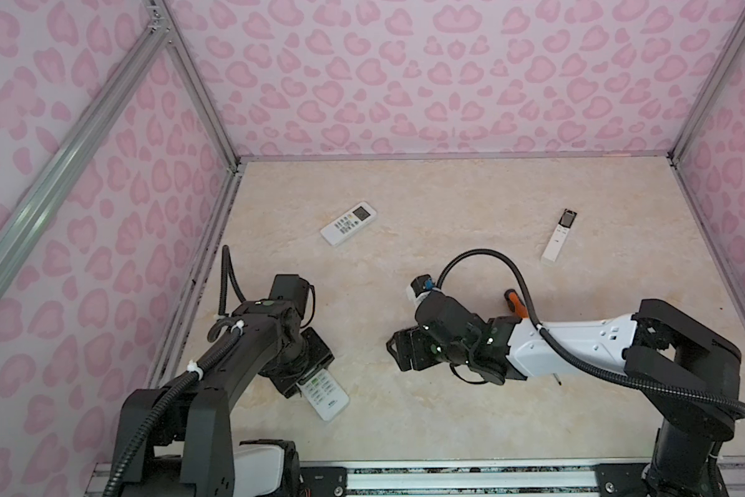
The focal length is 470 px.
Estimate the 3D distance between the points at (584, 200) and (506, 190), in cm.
19.1
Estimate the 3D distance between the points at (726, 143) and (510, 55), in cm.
54.6
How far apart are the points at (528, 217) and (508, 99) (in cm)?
29.0
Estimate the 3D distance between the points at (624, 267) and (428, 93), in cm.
59.8
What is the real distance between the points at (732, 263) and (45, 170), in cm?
132.3
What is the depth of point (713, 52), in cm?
104.8
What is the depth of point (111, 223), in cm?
82.5
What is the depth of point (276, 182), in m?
1.187
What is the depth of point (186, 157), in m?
1.071
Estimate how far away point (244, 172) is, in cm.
121.3
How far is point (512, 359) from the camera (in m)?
0.615
